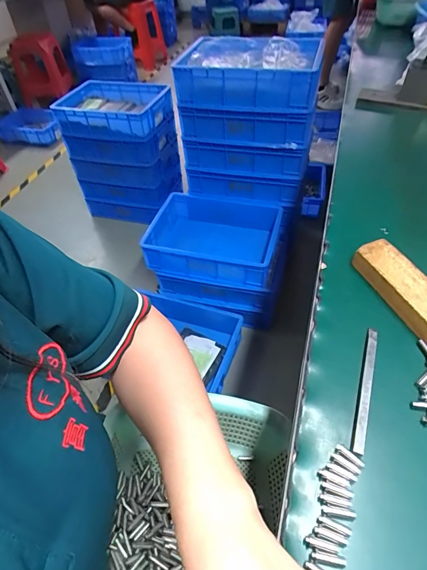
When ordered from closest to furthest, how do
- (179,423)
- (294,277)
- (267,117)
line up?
1. (179,423)
2. (267,117)
3. (294,277)

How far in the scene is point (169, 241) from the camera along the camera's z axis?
44.96 inches

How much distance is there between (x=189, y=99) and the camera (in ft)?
3.446

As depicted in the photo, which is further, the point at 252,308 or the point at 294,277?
the point at 294,277

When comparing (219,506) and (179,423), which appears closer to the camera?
(219,506)

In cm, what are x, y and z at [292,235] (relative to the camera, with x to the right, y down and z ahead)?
(36.9, -23.2, 168.5)

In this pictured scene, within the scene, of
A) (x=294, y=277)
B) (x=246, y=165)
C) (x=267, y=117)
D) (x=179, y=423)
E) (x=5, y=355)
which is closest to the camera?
(x=5, y=355)

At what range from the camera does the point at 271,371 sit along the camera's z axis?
1243mm

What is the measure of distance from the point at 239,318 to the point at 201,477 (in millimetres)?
955

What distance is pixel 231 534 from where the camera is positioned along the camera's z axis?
19.5 centimetres

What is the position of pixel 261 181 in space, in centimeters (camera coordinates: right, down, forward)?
(15.8, -34.0, 119.0)

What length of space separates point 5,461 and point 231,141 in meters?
1.086

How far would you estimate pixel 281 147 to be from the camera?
1080mm

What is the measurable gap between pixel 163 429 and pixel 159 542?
0.198 m

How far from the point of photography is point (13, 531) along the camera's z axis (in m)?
0.180

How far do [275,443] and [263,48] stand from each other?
112.6 cm

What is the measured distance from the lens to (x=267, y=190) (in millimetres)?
1204

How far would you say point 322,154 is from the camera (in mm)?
1822

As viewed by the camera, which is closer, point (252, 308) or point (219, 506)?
point (219, 506)

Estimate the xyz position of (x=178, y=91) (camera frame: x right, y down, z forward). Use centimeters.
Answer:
(-10.1, -55.4, 103.6)

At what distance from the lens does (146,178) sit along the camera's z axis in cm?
149.8

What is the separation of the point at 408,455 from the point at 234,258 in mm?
812

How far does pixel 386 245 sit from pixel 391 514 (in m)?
0.255
